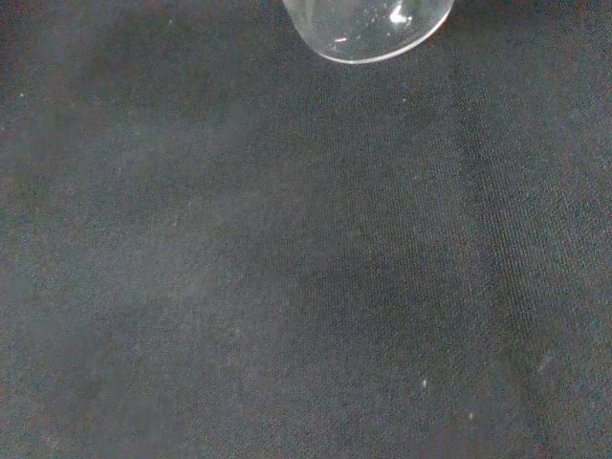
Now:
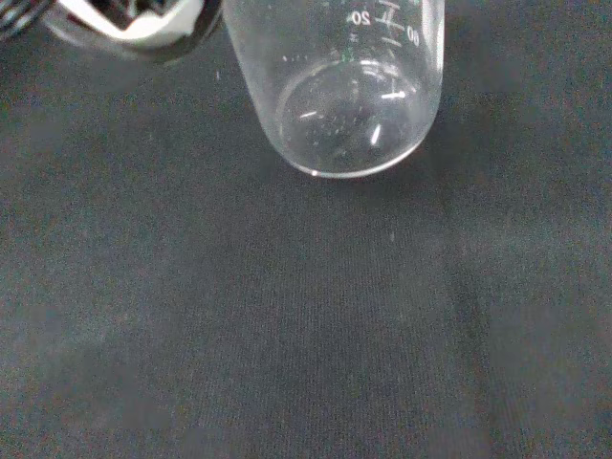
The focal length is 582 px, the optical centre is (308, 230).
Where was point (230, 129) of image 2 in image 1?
[260, 15]
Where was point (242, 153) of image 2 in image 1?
[275, 42]
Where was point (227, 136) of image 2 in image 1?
[258, 24]
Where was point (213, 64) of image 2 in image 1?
out of view
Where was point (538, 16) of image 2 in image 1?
out of view
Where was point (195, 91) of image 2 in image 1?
out of view
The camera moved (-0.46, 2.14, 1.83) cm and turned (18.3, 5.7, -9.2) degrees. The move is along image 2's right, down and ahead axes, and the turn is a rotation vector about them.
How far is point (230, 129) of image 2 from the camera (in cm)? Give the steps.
Same point in image 1: (260, 15)
Lens distortion: small
With the camera's turn undone = (260, 15) rotated by (-18.3, -5.7, 9.2) degrees = (225, 199)
Shift in y = 199 - 129 = 70 px
Pixels from centre = 199 - 230 = -31 px
Depth = (focal length * move down - pixels from centre * move ahead) / shift = (582 * 2.14 - (-31) * 1.83) / 70 = (1245.48 - (-56.73)) / 70 = 1302.21 / 70 = 18.6 cm
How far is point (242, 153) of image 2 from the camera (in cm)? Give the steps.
Same point in image 1: (275, 42)
Lens distortion: small
With the camera's turn undone = (275, 42) rotated by (-18.3, -5.7, 9.2) degrees = (234, 225)
Shift in y = 225 - 153 = 72 px
Pixels from centre = 225 - 230 = -5 px
Depth = (focal length * move down - pixels from centre * move ahead) / shift = (582 * 2.14 - (-5) * 1.83) / 72 = (1245.48 - (-9.15)) / 72 = 1254.63 / 72 = 17.4 cm
